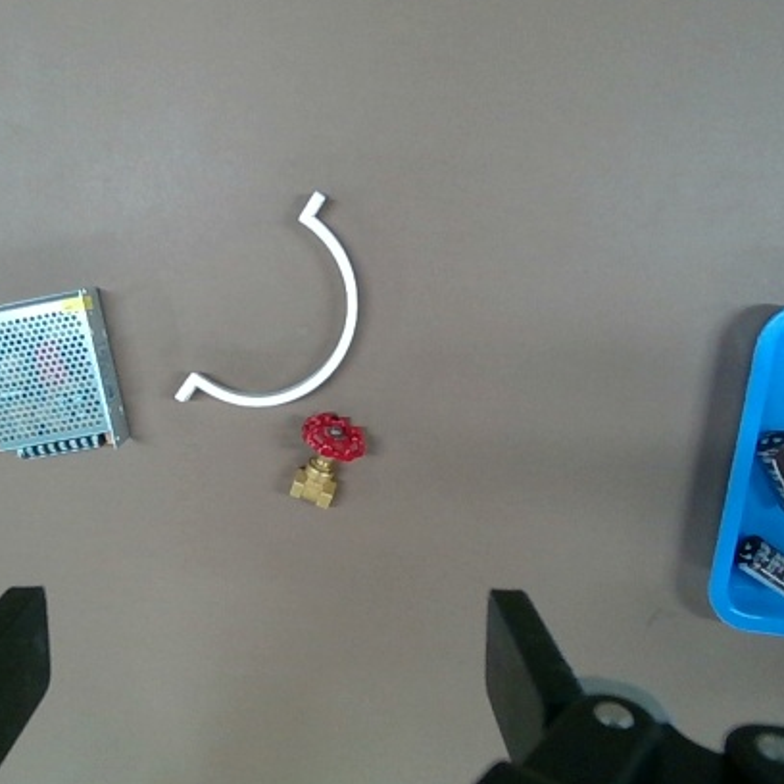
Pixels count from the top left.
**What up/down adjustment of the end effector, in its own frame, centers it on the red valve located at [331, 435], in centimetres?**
Down 4.2 centimetres

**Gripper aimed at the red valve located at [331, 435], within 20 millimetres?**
No

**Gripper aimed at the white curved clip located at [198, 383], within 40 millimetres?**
No

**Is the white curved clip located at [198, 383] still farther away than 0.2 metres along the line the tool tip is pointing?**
Yes

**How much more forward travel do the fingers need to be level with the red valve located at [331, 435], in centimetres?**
~41.6 centimetres

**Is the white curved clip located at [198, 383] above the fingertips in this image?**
Yes

